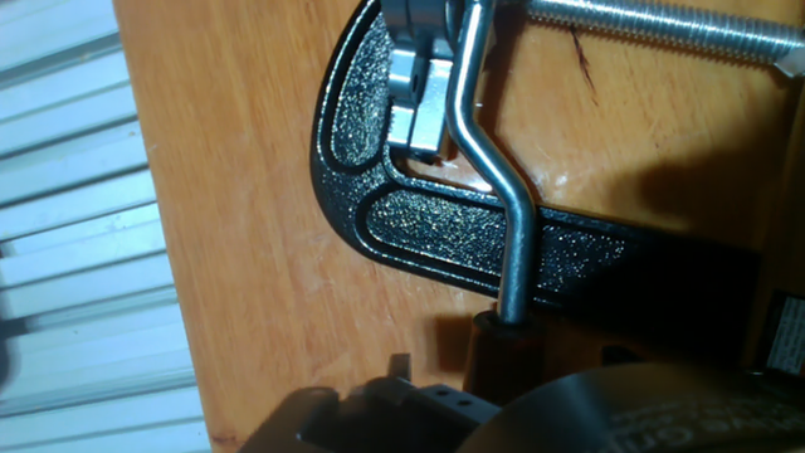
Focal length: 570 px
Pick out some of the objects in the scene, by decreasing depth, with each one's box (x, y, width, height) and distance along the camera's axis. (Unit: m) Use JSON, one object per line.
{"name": "black metal clamp", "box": [311, 0, 449, 361], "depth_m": 0.235}
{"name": "metal crank handle", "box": [447, 0, 90, 325], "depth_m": 0.217}

